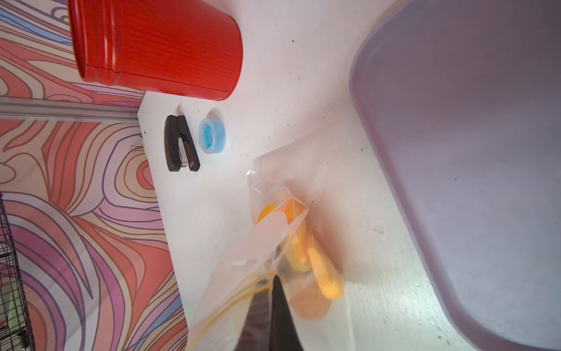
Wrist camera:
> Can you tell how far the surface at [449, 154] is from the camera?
~5.4 in
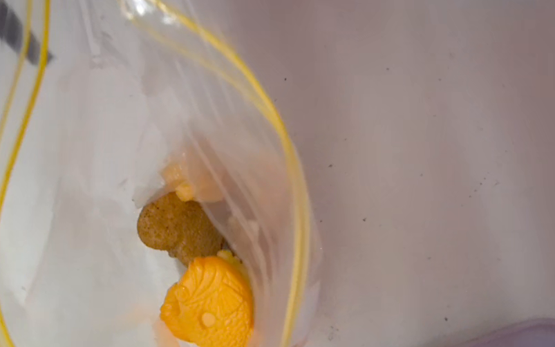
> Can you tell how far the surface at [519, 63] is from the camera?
~12.7 in
